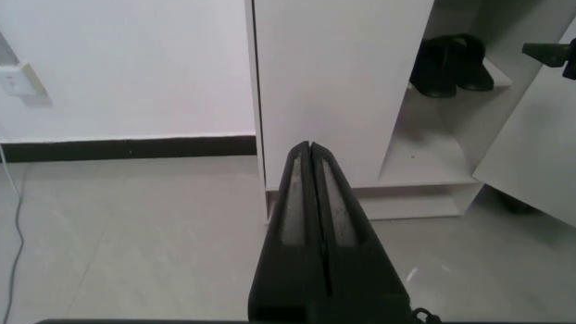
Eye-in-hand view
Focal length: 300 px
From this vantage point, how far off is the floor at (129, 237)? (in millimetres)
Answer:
525 millimetres.
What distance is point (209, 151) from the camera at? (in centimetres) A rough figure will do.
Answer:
64 centimetres.
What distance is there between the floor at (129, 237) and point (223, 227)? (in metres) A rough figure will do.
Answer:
0.17 metres.
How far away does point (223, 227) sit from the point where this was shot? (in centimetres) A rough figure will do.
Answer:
54 centimetres.
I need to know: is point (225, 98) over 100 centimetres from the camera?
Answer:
No.
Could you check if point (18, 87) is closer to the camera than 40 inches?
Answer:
Yes.
